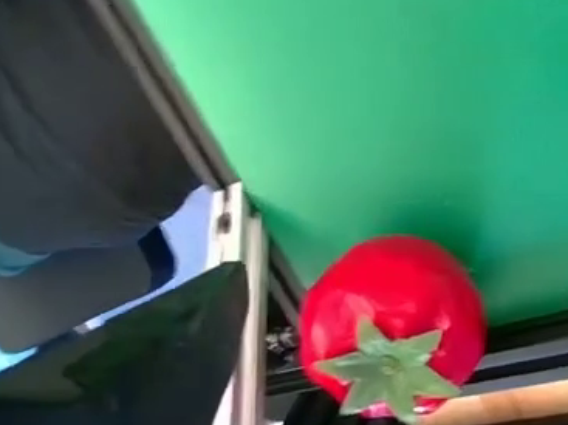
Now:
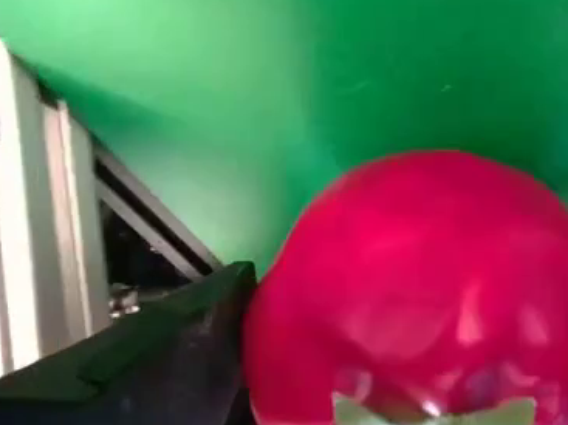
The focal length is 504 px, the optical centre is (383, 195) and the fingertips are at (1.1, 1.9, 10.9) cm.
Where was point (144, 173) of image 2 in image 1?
[291, 260]
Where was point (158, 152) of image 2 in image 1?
[301, 247]
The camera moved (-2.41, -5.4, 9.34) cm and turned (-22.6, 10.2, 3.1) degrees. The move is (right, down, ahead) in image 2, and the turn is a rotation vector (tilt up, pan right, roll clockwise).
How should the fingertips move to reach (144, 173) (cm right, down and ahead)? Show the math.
In image 1: (291, 260)
Lens distortion: small
With the camera's turn undone = (291, 260) rotated by (22.6, -10.2, -3.1) degrees = (187, 63)
Shift in y = 63 - 173 = -110 px
Pixels from centre = 63 - 195 = -132 px
Depth = (focal length · move down - pixels from centre · move ahead) / shift = (504 · (-5.4) - (-132) · 9.34) / (-110) = (-2721.6 - (-1232.88)) / (-110) = -1488.72 / (-110) = 13.5 cm
Right of the camera = (x - centre x) · depth / focal length = (144 - 383) · 13.5 / 504 = -6.4 cm
Down from the camera = (y - centre y) · depth / focal length = (173 - 195) · 13.5 / 504 = -0.6 cm
Offset = (right, down, depth) - fingertips = (-6.4, -0.6, 13.5) - (1.1, 1.9, 10.9) = (-7.5, -2.5, 2.6) cm
Is that point where the fingertips would close? no
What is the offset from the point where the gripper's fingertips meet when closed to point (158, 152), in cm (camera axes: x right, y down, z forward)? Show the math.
In image 1: (301, 247)
Lens distortion: small
With the camera's turn undone = (301, 247) rotated by (22.6, -10.2, -3.1) degrees = (196, 48)
Shift in y = 48 - 152 = -104 px
Pixels from centre = 48 - 195 = -147 px
Depth = (focal length · move down - pixels from centre · move ahead) / shift = (504 · (-5.4) - (-147) · 9.34) / (-104) = (-2721.6 - (-1372.98)) / (-104) = -1348.62 / (-104) = 13.0 cm
Right of the camera = (x - centre x) · depth / focal length = (158 - 383) · 13.0 / 504 = -5.8 cm
Down from the camera = (y - centre y) · depth / focal length = (152 - 195) · 13.0 / 504 = -1.1 cm
Offset = (right, down, depth) - fingertips = (-5.8, -1.1, 13.0) - (1.1, 1.9, 10.9) = (-6.9, -3.0, 2.1) cm
Is that point where the fingertips would close? no
